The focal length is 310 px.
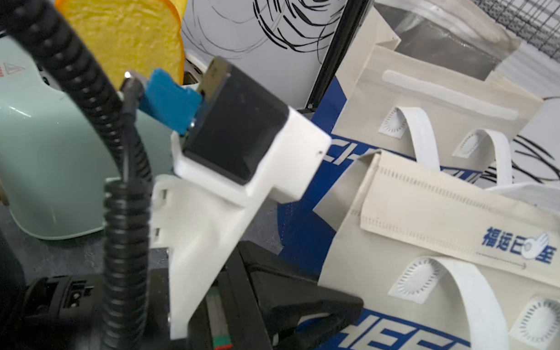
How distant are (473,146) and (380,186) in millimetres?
233

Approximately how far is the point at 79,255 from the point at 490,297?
378 mm

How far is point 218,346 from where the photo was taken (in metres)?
0.103

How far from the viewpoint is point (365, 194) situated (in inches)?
5.91

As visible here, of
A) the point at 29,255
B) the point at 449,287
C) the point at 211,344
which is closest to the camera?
the point at 211,344

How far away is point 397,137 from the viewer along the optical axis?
31.1 cm

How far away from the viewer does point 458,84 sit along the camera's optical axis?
28.1cm

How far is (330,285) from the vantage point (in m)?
0.168

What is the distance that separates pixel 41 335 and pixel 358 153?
11.07 inches

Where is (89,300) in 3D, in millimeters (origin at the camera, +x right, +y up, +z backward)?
(-74, -45, -115)

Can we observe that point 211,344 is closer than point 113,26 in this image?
Yes

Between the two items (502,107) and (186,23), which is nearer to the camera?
(502,107)

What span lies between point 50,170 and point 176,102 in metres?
0.248

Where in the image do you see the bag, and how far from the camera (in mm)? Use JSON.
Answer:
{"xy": [439, 228], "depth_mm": 154}

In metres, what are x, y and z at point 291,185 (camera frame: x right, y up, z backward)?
(0.004, -0.004, -0.110)

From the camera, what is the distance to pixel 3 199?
303mm

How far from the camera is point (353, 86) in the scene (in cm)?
28.0

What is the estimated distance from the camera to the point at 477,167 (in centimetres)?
34.6
